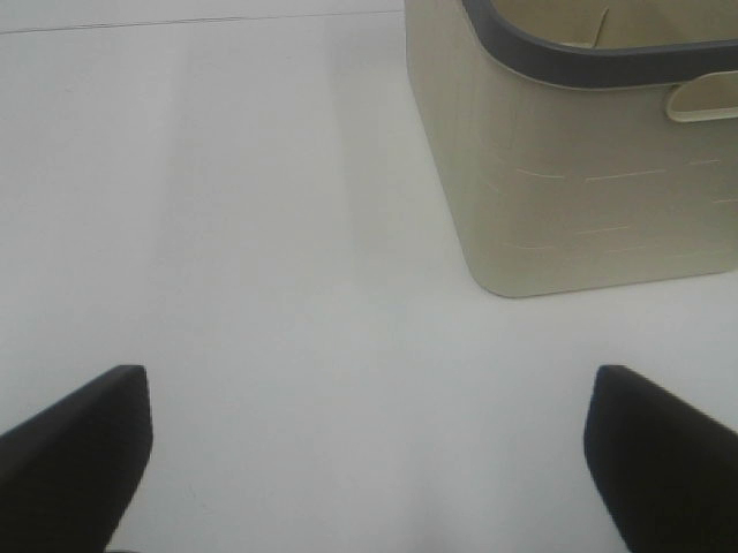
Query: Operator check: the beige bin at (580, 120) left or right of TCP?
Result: To bring the tool in line with the beige bin, nudge it right.
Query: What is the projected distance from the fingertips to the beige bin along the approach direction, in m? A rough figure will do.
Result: The forward offset of the beige bin from the gripper's fingertips along the approach axis is 0.18 m.
